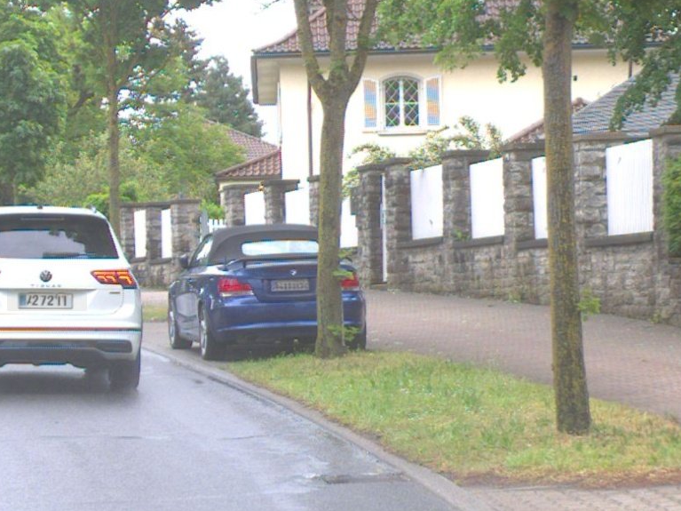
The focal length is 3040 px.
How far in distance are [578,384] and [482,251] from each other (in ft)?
66.8

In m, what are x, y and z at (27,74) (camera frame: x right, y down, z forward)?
(-5.75, -3.32, 55.95)

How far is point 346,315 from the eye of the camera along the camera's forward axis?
95.6 feet

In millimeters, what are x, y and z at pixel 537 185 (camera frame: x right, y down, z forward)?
(2621, -927, 40587)

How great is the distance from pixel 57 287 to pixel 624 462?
384 inches

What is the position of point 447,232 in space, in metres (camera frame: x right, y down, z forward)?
(1.60, -0.34, 45.51)

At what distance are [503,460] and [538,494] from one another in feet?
5.02

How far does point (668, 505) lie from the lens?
15.5 metres

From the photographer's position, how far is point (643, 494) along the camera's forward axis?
1609 cm

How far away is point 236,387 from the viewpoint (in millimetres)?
25985

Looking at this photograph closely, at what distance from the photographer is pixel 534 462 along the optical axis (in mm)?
17758

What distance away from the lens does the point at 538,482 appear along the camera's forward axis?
17.1 m

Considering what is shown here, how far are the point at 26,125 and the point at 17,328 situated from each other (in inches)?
1192

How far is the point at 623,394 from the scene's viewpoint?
2187 cm

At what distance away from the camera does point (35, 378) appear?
88.5ft

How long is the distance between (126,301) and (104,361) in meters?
0.54

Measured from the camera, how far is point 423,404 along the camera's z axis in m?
22.1

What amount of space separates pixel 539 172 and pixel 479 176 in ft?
11.1
